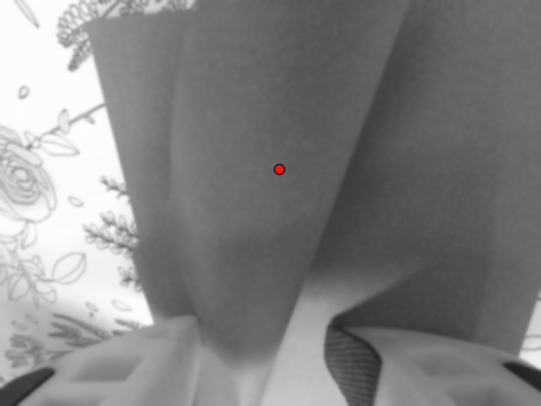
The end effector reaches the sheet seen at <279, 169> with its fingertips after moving 0.0 centimeters right, 4.9 centimeters up and 0.5 centimeters back.
